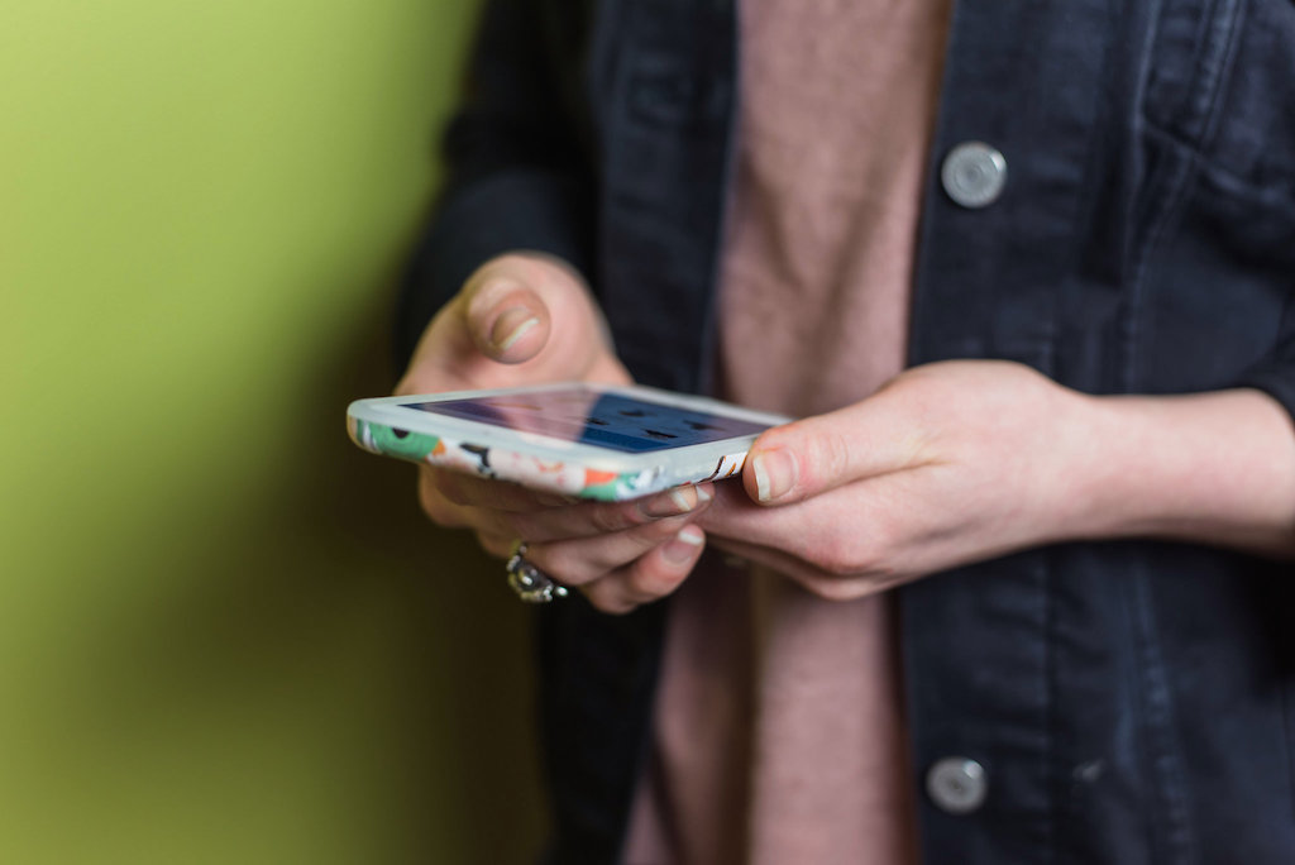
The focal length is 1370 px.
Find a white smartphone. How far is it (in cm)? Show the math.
Location: (564, 436)
Edges: (347, 425), (787, 421)
Size in pixels = √((787 − 347)² + (425 − 421)²) = 440 px
Actual size ≈ 13.2 cm
Distance = focal length × actual size ÷ size in pixels = 1370 × 13.2 ÷ 440 = 41.1 cm
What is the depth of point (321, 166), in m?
0.638
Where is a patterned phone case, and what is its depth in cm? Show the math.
Location: (526, 464)
Edges: (352, 436), (732, 476)
Size in pixels = √((732 − 352)² + (476 − 436)²) = 382 px
Actual size ≈ 10.8 cm
Distance = focal length × actual size ÷ size in pixels = 1370 × 10.8 ÷ 382 = 38.7 cm
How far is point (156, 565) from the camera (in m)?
0.571
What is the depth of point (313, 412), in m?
0.652
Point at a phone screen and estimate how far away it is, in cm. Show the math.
Location: (597, 419)
Edges: (406, 402), (763, 429)
Size in pixels = √((763 − 406)² + (429 − 402)²) = 358 px
Actual size ≈ 12.0 cm
Distance = focal length × actual size ÷ size in pixels = 1370 × 12.0 ÷ 358 = 45.9 cm
